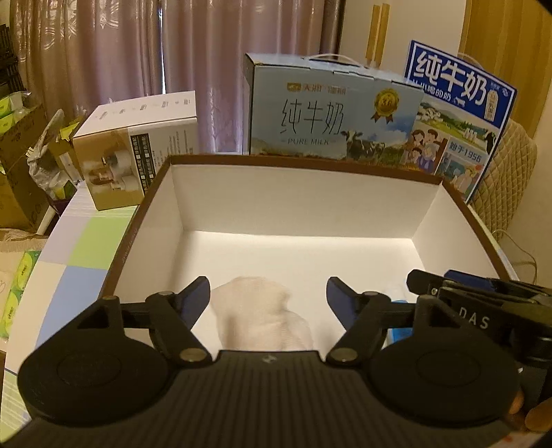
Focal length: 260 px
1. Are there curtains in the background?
Yes, there are.
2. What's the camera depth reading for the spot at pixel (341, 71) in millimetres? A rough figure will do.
293 millimeters
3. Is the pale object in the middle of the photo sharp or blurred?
It looks blurred, with soft and indistinct edges.
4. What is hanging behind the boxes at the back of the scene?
Curtains are hanging behind the boxes.
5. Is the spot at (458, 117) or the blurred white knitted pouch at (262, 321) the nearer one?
The blurred white knitted pouch
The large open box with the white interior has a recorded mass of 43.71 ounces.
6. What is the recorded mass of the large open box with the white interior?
Its recorded mass is 43.71 ounces.
